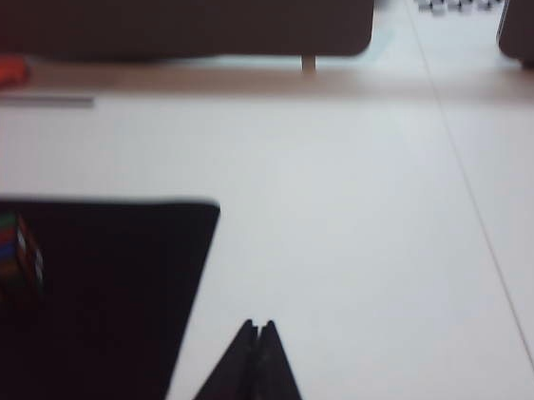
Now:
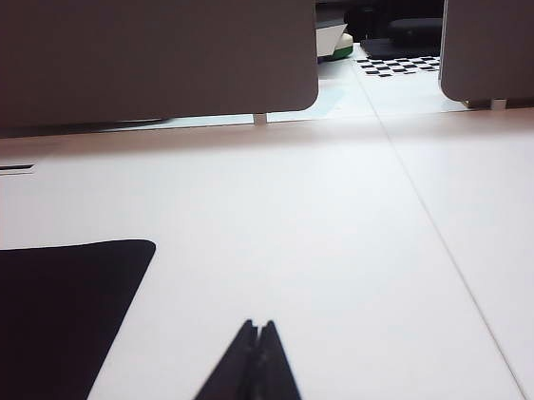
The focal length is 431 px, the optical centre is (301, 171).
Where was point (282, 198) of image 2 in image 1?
[332, 163]
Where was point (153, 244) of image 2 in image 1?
[217, 206]
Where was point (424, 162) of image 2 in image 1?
[472, 134]
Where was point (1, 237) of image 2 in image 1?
[76, 182]
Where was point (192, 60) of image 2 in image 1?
[245, 0]
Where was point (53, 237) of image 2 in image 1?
[124, 187]
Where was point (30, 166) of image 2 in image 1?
[90, 102]
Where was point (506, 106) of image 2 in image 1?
out of view
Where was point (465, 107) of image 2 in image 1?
[519, 66]
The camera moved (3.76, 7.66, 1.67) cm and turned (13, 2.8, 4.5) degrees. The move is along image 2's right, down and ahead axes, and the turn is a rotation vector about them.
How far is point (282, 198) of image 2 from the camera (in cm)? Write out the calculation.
In image 1: (332, 163)
Lens distortion: small
Corrected for the turn = (332, 163) rotated by (-13, -2.8, -4.5) degrees = (314, 260)
Parallax in y = 260 - 198 = 62 px
Pixels from centre = 260 - 171 = 89 px
Depth = (focal length * move down - pixels from centre * move ahead) / parallax = (431 * 7.66 - 89 * 1.67) / 62 = (3301.46 - 148.63) / 62 = 3152.83 / 62 = 50.9 cm
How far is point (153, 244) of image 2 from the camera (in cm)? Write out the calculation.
In image 1: (217, 206)
Lens distortion: small
Corrected for the turn = (217, 206) rotated by (-13, -2.8, -4.5) degrees = (197, 317)
Parallax in y = 317 - 244 = 73 px
Pixels from centre = 317 - 171 = 146 px
Depth = (focal length * move down - pixels from centre * move ahead) / parallax = (431 * 7.66 - 146 * 1.67) / 73 = (3301.46 - 243.82) / 73 = 3057.64 / 73 = 41.9 cm
